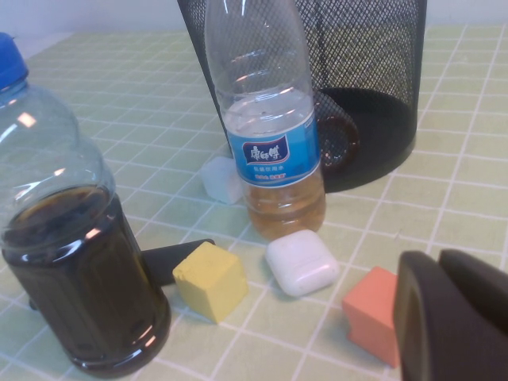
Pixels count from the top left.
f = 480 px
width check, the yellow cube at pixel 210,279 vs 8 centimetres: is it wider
No

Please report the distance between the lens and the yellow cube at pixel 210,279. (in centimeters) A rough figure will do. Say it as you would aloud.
Thirty-seven centimetres

